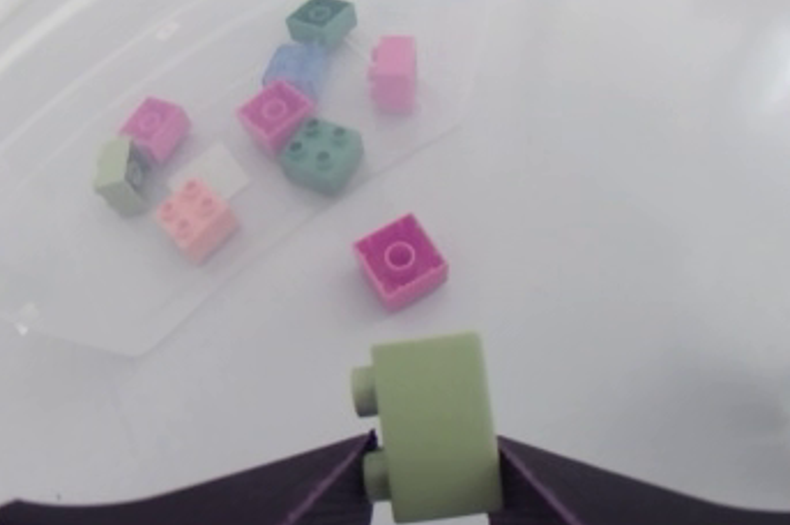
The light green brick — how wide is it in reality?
2.0cm
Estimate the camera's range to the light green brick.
9.1cm
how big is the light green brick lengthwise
3.3cm
